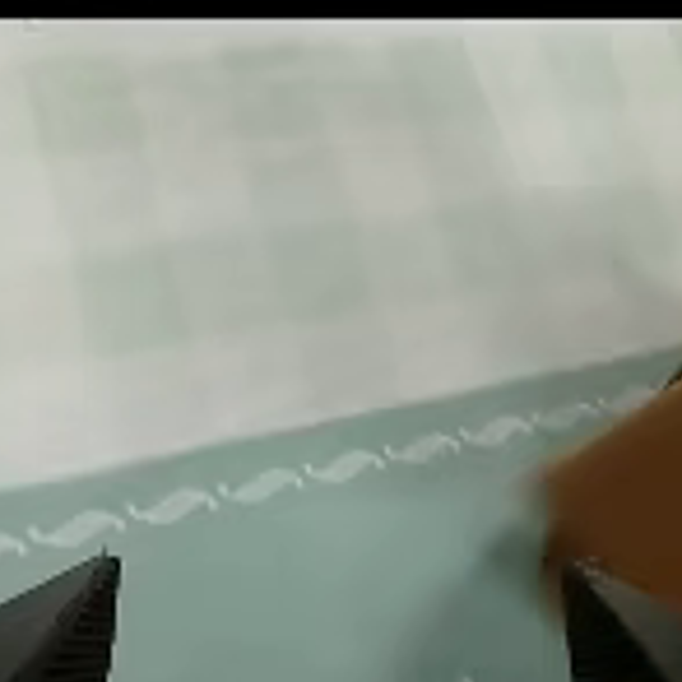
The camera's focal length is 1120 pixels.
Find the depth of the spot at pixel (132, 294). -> approx. 42.4 cm
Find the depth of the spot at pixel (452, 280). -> approx. 47.7 cm
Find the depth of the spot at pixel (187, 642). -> approx. 39.0 cm
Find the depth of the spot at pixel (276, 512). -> approx. 41.7 cm
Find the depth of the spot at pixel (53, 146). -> approx. 43.1 cm
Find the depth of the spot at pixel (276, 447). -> approx. 42.5 cm
